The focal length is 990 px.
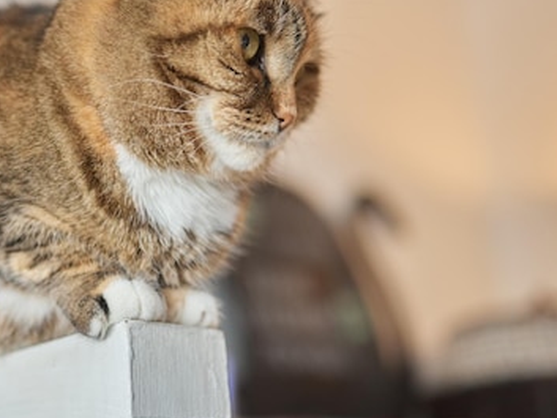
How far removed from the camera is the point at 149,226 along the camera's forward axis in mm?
607

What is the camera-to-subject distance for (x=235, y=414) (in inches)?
71.2

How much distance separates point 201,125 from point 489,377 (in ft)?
5.28

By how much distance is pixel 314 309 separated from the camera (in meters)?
2.10

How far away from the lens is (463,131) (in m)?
2.82

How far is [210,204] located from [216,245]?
3 centimetres

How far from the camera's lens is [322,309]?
213 cm

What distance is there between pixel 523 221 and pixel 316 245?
0.83 m

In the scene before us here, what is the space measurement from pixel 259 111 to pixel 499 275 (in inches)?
89.1

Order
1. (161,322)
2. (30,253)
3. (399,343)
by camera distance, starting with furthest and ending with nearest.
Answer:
(399,343)
(30,253)
(161,322)

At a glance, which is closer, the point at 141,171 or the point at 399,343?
the point at 141,171

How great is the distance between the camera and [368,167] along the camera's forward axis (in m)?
2.48

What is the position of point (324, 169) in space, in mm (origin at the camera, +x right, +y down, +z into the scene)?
(109, -95, 2377)

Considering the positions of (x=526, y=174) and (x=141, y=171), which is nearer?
(x=141, y=171)

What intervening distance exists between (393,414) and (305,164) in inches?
23.8

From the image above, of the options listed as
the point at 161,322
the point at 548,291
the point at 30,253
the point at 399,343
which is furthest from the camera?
the point at 548,291

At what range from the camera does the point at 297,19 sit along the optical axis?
0.64 m

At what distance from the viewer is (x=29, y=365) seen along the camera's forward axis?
519 millimetres

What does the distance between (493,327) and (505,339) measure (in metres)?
0.04

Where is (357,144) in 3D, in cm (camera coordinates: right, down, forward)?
(20, -16, 248)

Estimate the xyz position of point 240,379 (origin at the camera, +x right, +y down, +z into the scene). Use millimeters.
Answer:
(-71, 318, 1840)

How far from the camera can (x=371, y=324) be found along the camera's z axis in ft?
7.22

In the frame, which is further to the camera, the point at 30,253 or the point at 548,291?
the point at 548,291
